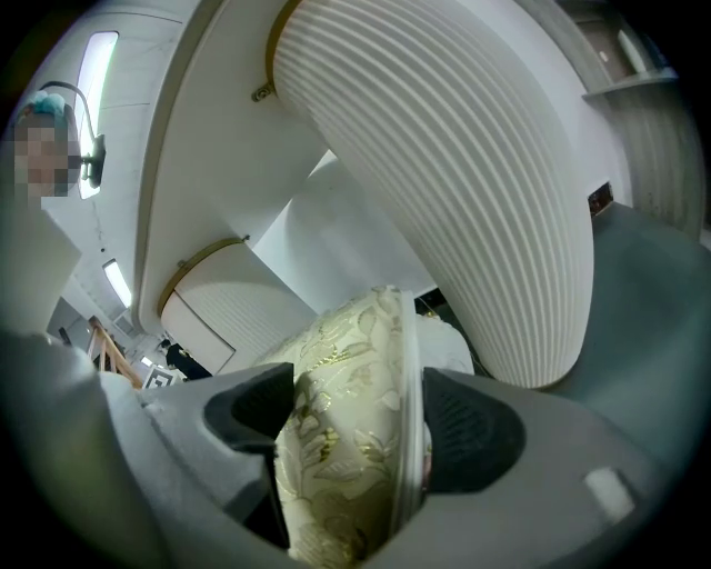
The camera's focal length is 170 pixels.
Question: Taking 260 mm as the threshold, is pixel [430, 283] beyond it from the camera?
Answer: Yes.

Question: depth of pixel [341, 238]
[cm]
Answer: 63.5

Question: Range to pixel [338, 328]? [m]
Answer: 0.103

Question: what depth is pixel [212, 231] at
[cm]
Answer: 33.5

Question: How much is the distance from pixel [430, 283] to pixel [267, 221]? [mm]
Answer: 681

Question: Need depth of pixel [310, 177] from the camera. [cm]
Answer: 52.8

